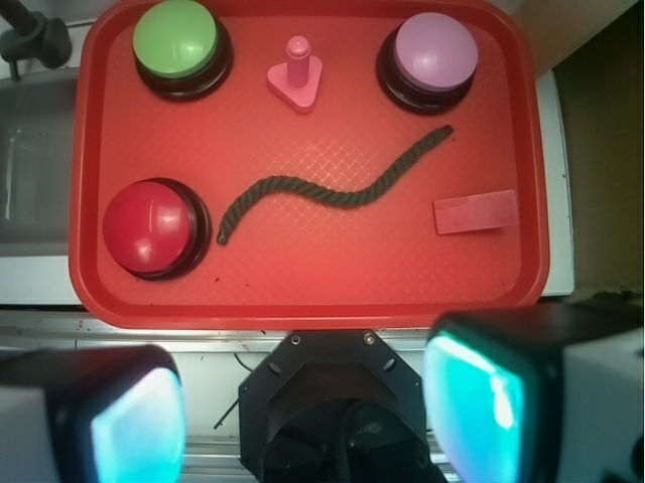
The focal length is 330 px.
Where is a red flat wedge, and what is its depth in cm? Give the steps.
Pixel: (476, 211)
Edge pixels: (434, 218), (517, 206)
Apparent span = sqrt((517 - 434)^2 + (218 - 206)^2) = 84 px
Real span: about 7.0 cm
Distance = focal length * real span / apparent span = 330 * 7.0 / 84 = 27.5 cm
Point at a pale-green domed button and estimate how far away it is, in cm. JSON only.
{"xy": [176, 40], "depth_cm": 25.6}
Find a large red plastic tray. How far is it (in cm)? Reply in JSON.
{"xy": [311, 292], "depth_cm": 28.5}
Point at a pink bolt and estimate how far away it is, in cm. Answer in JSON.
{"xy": [295, 74], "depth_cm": 26.5}
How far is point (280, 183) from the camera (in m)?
0.285
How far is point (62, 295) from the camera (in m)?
0.286
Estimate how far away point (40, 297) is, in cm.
28.5
